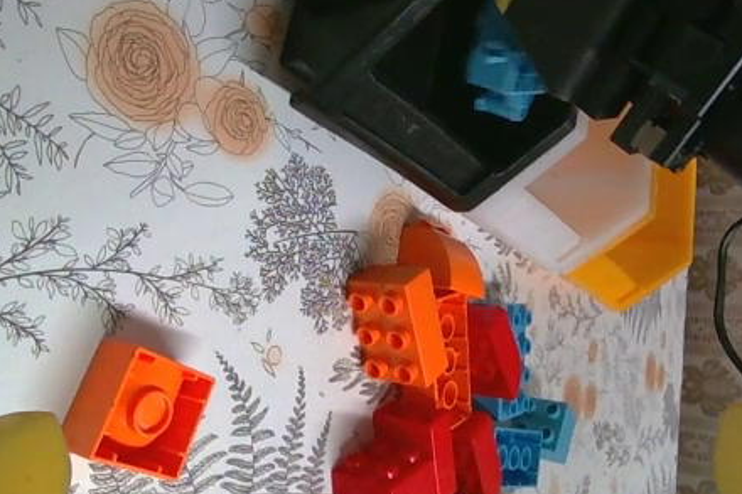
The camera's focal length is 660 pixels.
Operator: How much is the width of the stray orange brick at (134, 413)? (in centimeters) Return JSON.
Robot: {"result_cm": 3.6}
Operator: The red lego at (385, 483) is how far from the camera? (in centimeters) Return JSON.
Robot: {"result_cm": 26.2}
